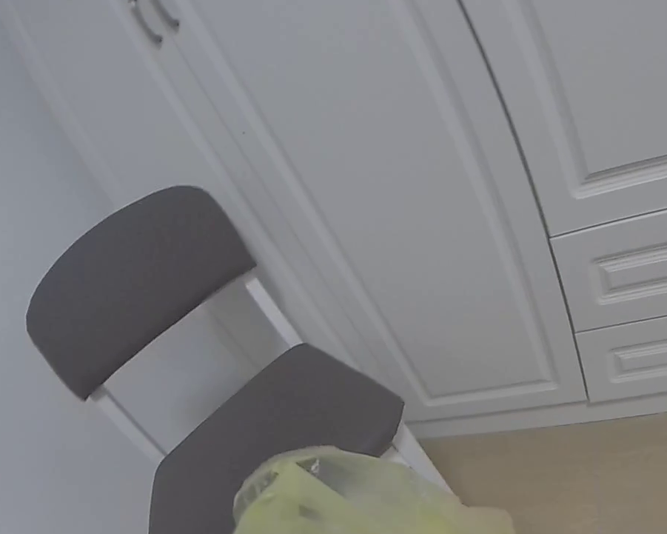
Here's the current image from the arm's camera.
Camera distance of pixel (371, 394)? 0.435 meters
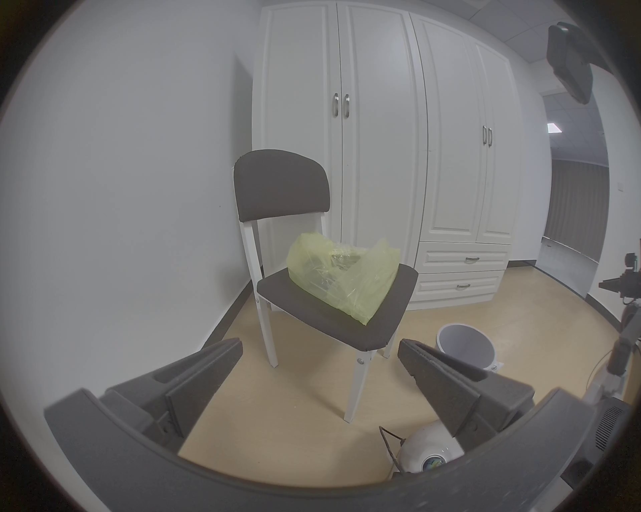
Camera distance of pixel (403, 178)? 0.696 meters
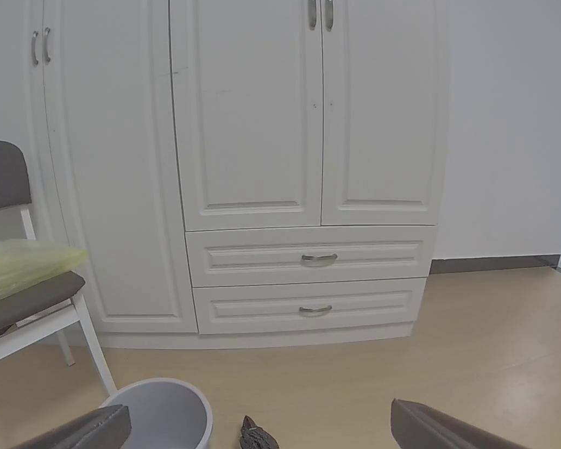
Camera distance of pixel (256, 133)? 0.751 meters
